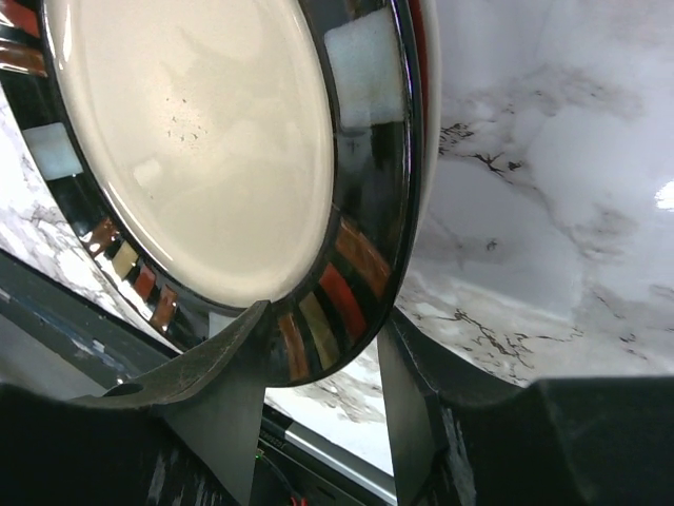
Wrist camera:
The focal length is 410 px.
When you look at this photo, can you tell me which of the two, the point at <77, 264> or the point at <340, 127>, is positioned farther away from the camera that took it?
the point at <77, 264>
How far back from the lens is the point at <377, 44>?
roughly 9.5 centimetres
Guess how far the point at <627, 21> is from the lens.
roughly 10.4 centimetres
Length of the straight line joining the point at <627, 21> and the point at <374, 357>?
roughly 16.4 centimetres
